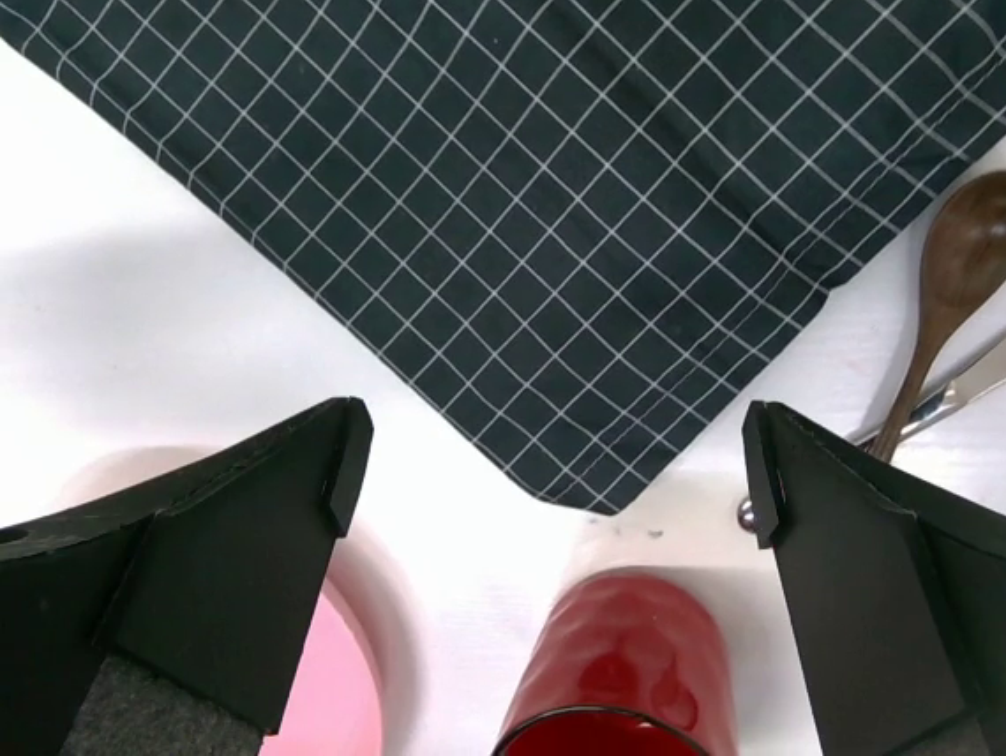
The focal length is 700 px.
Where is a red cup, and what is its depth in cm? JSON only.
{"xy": [625, 677], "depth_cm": 23.1}
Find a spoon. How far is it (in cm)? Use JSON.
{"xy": [982, 230], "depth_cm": 22.8}
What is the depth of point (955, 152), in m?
0.231
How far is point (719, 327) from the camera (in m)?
0.256
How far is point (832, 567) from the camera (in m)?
0.105
